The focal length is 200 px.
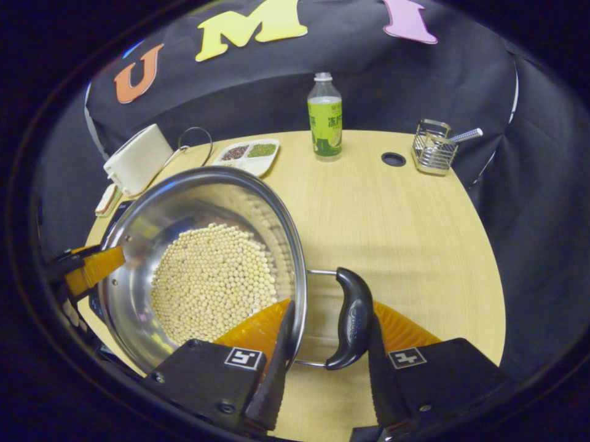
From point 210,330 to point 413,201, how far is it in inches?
14.70

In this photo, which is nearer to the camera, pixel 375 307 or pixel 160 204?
pixel 375 307

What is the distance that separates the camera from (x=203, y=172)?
7.89 inches

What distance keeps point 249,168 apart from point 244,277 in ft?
0.95

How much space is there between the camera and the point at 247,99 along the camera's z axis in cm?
50.3

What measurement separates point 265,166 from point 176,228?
234 millimetres

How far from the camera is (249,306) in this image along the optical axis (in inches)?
6.89

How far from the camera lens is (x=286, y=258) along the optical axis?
0.16 meters

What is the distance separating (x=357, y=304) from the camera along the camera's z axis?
10.0cm

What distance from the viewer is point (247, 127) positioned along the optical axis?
588 mm

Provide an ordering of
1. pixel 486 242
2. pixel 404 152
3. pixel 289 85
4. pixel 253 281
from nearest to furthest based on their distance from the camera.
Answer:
pixel 253 281
pixel 486 242
pixel 404 152
pixel 289 85

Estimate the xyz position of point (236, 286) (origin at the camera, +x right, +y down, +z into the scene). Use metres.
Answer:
(-0.063, 0.077, 0.189)

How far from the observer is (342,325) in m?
0.10

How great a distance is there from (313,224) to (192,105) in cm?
62.8

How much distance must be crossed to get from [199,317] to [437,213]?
1.281 ft

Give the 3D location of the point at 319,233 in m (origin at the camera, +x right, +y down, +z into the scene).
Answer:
(0.037, 0.022, 0.296)

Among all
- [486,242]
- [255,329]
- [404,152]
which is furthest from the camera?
[404,152]

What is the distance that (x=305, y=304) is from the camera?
111 mm

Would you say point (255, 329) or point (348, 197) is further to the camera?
point (348, 197)

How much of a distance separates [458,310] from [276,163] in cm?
46.2

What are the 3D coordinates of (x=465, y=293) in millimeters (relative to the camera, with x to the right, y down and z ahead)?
(238, 118, 183)

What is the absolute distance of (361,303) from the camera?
100mm

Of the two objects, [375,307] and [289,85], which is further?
[289,85]
